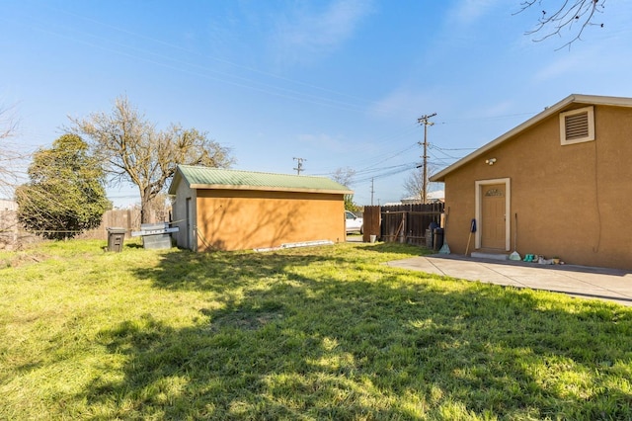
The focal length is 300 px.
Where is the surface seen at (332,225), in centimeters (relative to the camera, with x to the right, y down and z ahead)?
(75, 71, 1380)

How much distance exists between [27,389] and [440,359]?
11.1 feet

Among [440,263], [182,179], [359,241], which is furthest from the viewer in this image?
[359,241]

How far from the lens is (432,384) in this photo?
230 centimetres

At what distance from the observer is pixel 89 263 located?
7.94 metres

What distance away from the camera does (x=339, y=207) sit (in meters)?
14.1

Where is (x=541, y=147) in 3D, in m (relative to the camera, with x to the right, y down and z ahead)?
(5.84, -1.62, 7.72)

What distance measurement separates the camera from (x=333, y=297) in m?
4.67

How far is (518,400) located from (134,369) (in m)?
3.08

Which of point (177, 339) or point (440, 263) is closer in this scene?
point (177, 339)

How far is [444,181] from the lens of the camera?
1003cm

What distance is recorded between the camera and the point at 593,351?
2.73 m

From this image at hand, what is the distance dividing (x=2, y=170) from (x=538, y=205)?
41.2ft

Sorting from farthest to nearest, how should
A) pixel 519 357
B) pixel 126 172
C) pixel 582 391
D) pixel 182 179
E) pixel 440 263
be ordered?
pixel 126 172 → pixel 182 179 → pixel 440 263 → pixel 519 357 → pixel 582 391

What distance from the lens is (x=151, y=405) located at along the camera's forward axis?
213 cm

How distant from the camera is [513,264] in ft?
24.3

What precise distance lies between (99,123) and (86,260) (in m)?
12.0

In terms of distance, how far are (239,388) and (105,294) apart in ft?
13.2

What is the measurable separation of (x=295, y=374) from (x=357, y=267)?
4.71 metres

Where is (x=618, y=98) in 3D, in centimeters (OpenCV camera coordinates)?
(634, -235, 625)

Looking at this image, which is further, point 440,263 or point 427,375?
point 440,263

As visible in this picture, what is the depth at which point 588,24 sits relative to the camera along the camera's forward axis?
3.47 metres
